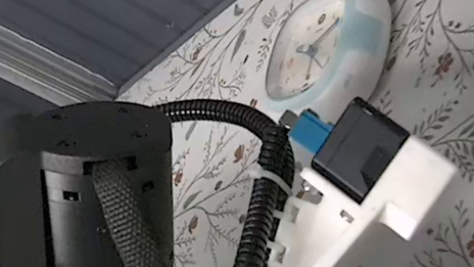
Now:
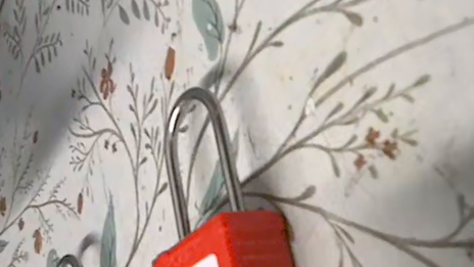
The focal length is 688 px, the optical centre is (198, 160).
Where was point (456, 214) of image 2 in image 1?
out of view
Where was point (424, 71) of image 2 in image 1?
out of view
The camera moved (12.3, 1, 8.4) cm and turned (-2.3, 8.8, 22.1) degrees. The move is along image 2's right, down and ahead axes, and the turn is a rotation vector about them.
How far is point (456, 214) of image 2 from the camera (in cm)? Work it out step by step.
Same point in image 1: out of view, so can't triangulate
Estimated depth ~ 13.5 cm
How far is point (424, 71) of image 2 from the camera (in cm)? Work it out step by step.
Same point in image 1: out of view, so can't triangulate
Estimated depth ~ 14.3 cm
